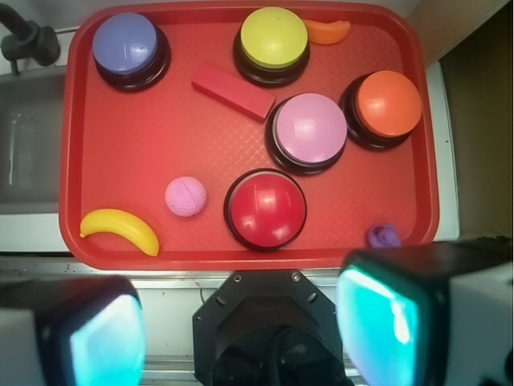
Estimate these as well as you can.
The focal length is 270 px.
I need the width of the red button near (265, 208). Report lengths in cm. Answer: Probably around 7.9 centimeters.
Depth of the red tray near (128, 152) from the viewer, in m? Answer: 0.282 meters from the camera.
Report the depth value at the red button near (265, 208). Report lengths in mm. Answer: Roughly 245 millimeters from the viewpoint.
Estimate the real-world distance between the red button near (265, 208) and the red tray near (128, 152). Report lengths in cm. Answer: Straight line: 15.9 centimeters.
